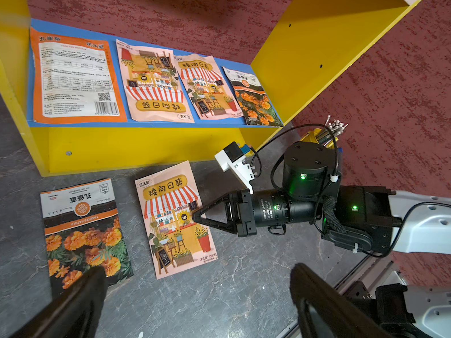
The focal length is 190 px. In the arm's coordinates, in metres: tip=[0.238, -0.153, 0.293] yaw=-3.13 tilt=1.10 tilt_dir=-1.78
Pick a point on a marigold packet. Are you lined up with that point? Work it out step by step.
Marigold packet: at (85, 232)
Spot straight below the gripper: (129, 293)
Error right in the image: about -0.088 m
Error up in the image: about 0.082 m
Image right, in the arm's axes = (cos(yaw), sin(yaw)) = (cos(-3.13), sin(-3.13)) = (-1.000, -0.012)
Image up, in the arm's axes = (-sin(yaw), cos(yaw)) = (0.012, -1.000)
Move = error right * image right + error up * image up = -0.088 * (-1.000, -0.012) + 0.082 * (0.012, -1.000) = (0.089, -0.081) m
New position = tip + move = (0.238, -0.153) + (0.089, -0.081) = (0.327, -0.234) m
Distance to move = sqrt(0.089^2 + (-0.081)^2) = 0.120 m
Lined up (within 0.02 m)? 0.120 >= 0.02, so no
